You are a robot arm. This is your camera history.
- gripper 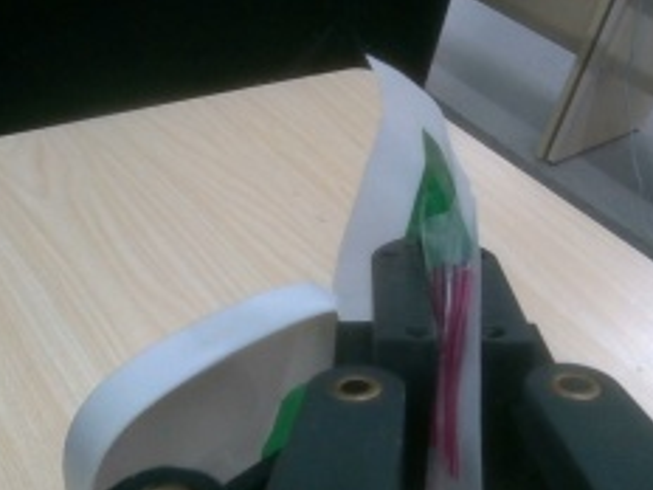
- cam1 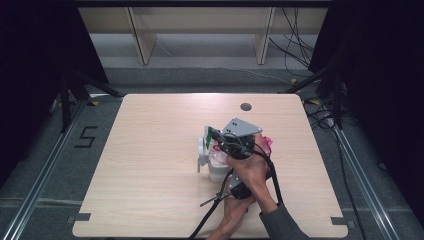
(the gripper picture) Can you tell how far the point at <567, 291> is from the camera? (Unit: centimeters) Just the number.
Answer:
42.4
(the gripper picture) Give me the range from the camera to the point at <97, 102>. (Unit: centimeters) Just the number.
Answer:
100.7
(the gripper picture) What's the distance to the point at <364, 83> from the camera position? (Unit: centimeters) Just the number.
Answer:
61.2
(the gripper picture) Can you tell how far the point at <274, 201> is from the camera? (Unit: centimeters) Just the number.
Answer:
45.1
